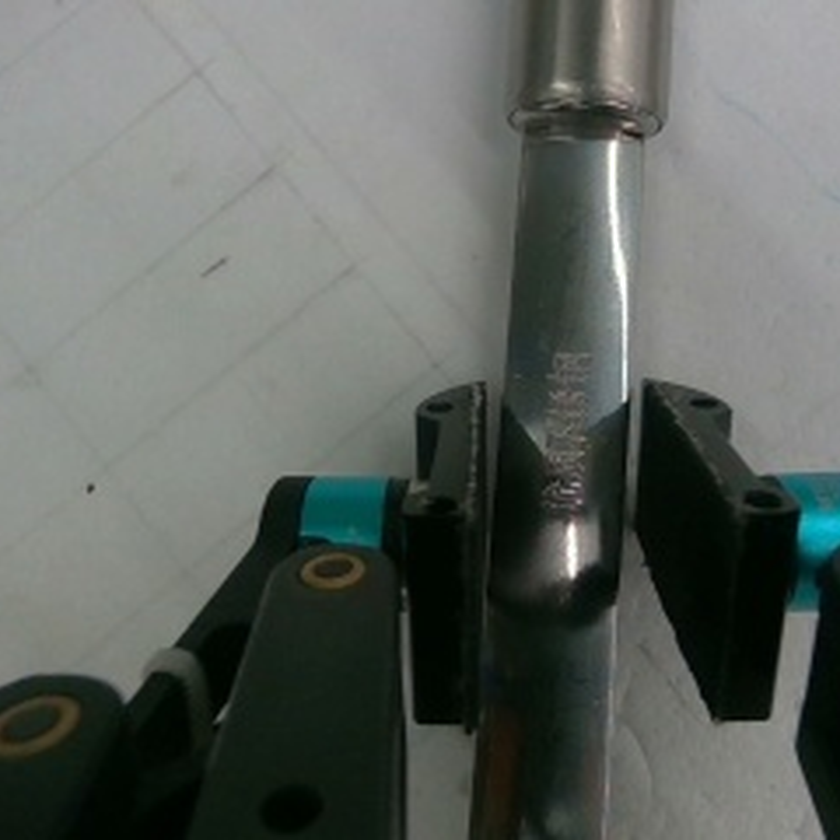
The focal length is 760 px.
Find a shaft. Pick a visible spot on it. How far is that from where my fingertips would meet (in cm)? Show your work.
Where the fingertips would meet: at (546, 463), depth ≈ 11.2 cm
Shaft: at (593, 43), depth ≈ 9.9 cm
Forward = object depth - fingertip depth = 9.9 - 11.2 = -1.3 cm
Right of the fingertips ≈ 0.5 cm
Down from the fingertips ≈ -5.6 cm
Straight-line distance = sqrt(forward^2 + right^2 + down^2) = sqrt((-1.3)^2 + 0.5^2 + (-5.6)^2) = 5.8 cm
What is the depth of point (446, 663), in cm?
7.2
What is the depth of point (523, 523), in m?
0.088
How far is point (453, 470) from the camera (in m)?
0.076
